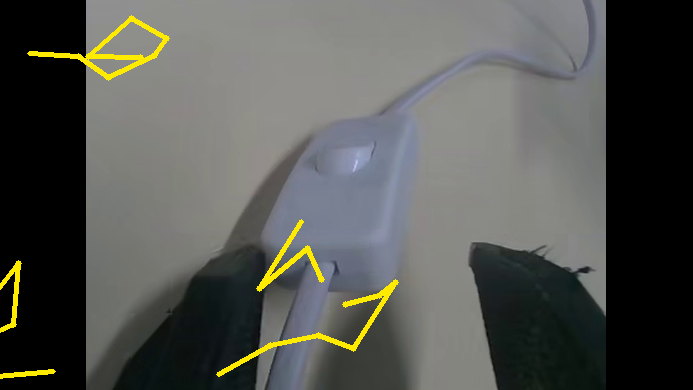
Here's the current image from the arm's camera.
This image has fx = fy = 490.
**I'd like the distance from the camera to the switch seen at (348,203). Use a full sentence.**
From where the picture was taken, the switch seen at (348,203) is about 100 millimetres away.

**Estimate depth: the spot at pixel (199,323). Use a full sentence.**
The distance from the camera to the spot at pixel (199,323) is 71 millimetres.

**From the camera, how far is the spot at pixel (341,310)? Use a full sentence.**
The spot at pixel (341,310) has a depth from the camera of 111 millimetres.

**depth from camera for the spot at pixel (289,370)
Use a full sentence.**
The range from the camera to the spot at pixel (289,370) is 77 millimetres.

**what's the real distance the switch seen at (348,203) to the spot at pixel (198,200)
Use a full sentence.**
The 3D distance between the switch seen at (348,203) and the spot at pixel (198,200) comes to 33 millimetres.

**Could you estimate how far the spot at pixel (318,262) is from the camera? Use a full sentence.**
The distance between the lens and the spot at pixel (318,262) is 96 millimetres.

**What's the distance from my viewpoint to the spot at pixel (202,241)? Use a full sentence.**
The camera is separated from the spot at pixel (202,241) by 102 millimetres.

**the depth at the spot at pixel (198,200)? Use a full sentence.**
The photo places the spot at pixel (198,200) at a depth of 106 millimetres.

